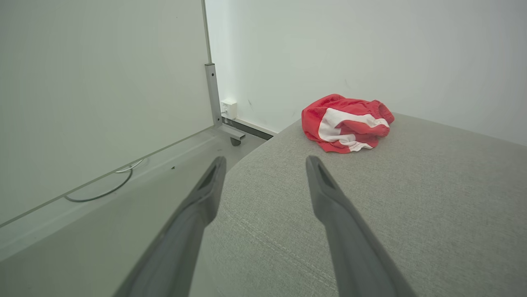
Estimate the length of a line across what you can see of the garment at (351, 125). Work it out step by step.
Real size ≈ 16.0 cm
Edge pixels: (301, 118), (389, 131)
Size in pixels = √((389 − 301)² + (131 − 118)²) = 89 px
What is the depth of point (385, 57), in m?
0.612
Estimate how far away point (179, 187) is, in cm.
79.3
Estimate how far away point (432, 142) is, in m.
0.358
